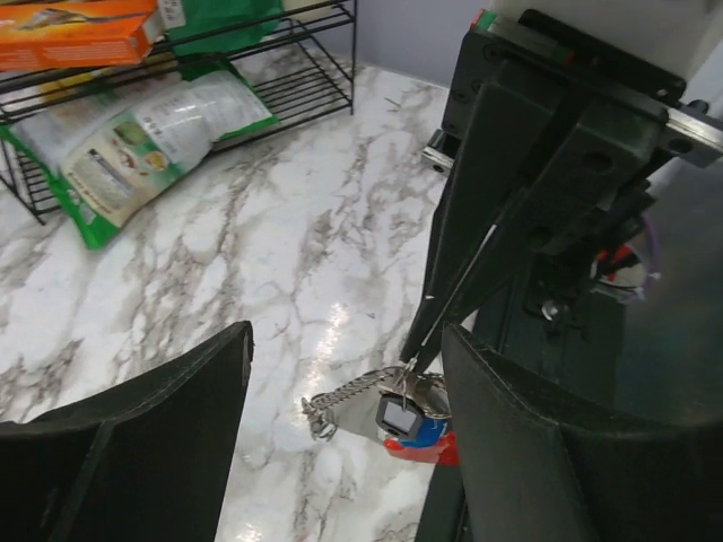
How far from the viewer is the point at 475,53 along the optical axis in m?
0.13

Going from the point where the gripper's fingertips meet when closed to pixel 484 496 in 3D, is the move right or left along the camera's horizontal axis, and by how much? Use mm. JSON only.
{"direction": "right", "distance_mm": 33}

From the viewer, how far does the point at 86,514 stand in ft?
0.21

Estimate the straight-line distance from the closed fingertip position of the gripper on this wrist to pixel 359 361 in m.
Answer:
0.32

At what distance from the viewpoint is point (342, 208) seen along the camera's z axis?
1.840 feet

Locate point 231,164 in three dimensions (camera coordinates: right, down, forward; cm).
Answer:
(-17.7, -14.8, 58.4)

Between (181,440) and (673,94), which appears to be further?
(673,94)

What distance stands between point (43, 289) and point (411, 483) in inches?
17.16

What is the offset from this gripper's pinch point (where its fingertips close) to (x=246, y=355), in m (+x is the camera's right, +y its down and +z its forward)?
(-0.031, 0.006, -0.008)

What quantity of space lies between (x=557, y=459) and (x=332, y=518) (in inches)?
15.04

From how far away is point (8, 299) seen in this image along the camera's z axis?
0.47 metres

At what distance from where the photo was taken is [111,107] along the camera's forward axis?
0.47 meters

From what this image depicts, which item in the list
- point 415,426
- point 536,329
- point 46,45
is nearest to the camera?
point 415,426

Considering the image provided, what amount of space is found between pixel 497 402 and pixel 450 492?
1.212 ft

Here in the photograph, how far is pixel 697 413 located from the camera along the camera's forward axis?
45.8cm

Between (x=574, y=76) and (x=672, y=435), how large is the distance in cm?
10.8

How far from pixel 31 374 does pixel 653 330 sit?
0.67 m

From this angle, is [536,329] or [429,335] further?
[536,329]

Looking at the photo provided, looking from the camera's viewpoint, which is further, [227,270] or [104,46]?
[227,270]

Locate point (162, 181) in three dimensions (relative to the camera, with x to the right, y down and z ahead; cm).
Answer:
(-23.7, -11.1, 51.5)

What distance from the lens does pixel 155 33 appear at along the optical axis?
0.43 m

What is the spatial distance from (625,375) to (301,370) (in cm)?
34.7

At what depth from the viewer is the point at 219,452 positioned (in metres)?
0.11

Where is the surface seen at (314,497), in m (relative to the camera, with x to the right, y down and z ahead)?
(-0.045, 0.198, 0.395)

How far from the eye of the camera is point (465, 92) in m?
0.15

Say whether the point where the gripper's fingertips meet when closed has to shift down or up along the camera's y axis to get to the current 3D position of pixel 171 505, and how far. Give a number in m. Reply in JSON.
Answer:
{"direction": "down", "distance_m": 0.026}

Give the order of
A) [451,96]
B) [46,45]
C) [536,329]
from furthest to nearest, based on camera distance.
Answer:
[536,329] → [46,45] → [451,96]
